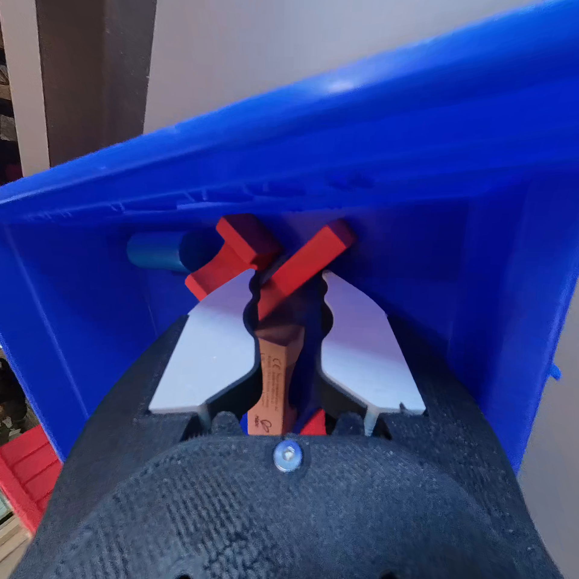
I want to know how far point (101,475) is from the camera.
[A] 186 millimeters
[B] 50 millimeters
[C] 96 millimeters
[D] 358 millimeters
B
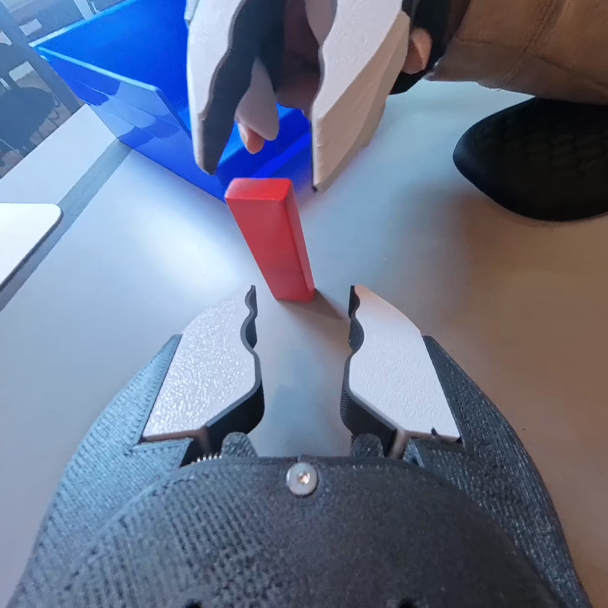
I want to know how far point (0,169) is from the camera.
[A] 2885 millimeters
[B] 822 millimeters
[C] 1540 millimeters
C
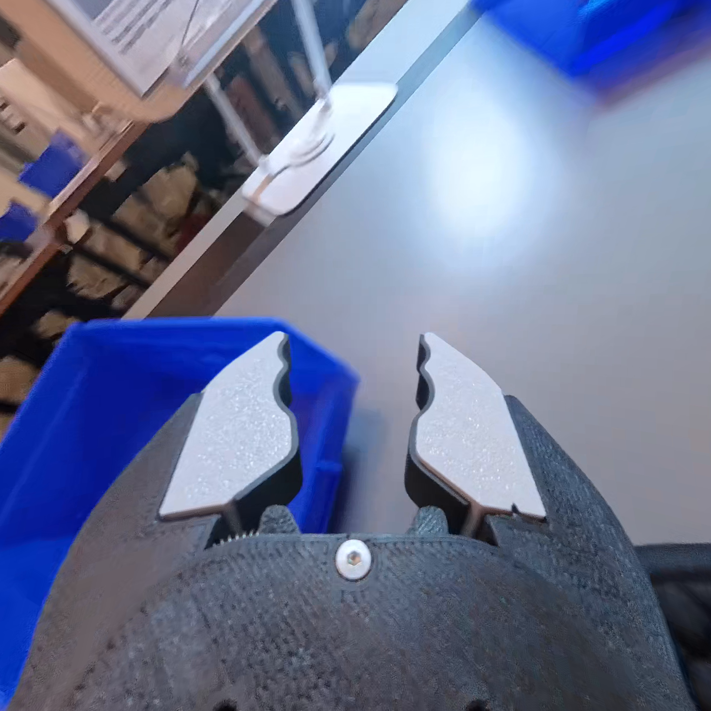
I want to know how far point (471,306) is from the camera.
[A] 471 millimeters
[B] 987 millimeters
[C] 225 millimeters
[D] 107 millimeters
C
